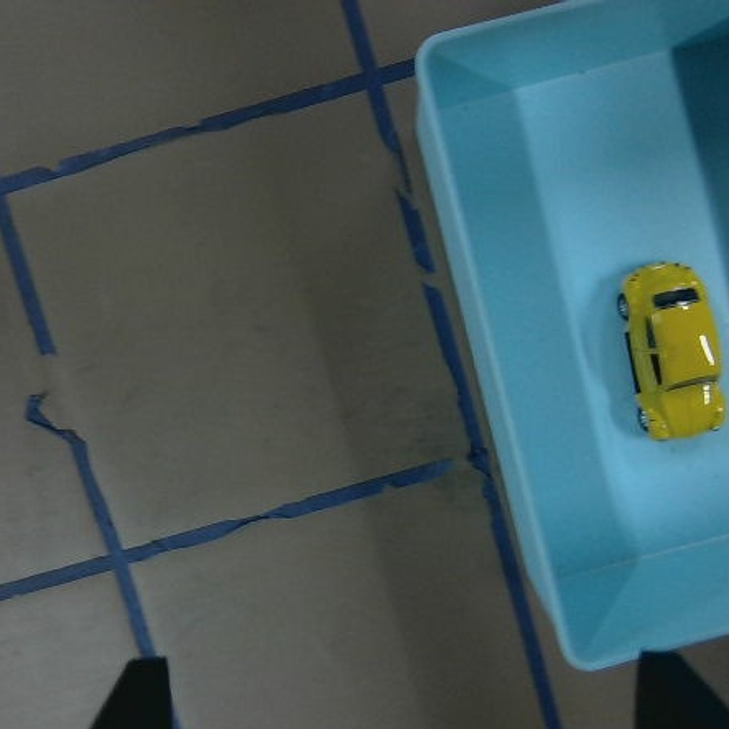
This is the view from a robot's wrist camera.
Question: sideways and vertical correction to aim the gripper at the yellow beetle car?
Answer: Right: 17.0 centimetres / up: 8.5 centimetres.

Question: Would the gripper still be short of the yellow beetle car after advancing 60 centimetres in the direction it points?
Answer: No.

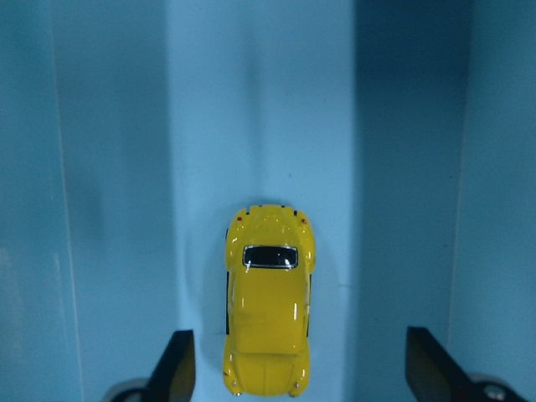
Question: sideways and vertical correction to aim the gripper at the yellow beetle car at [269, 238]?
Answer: Left: 1.3 centimetres / up: 3.5 centimetres.

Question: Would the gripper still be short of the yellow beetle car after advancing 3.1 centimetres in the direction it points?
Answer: Yes.

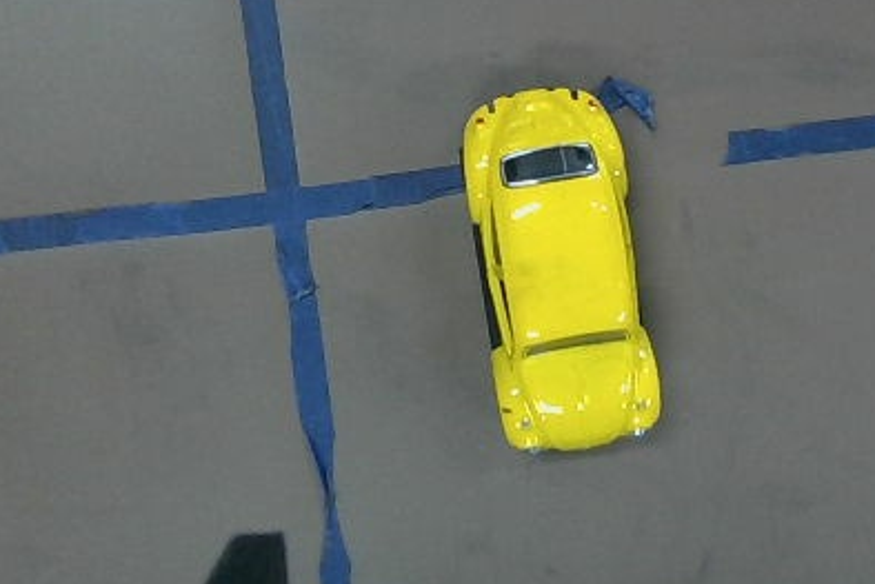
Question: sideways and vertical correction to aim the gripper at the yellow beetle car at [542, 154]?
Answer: Left: 0.6 centimetres / up: 5.5 centimetres.

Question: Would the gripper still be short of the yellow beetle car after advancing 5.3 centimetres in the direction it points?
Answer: Yes.

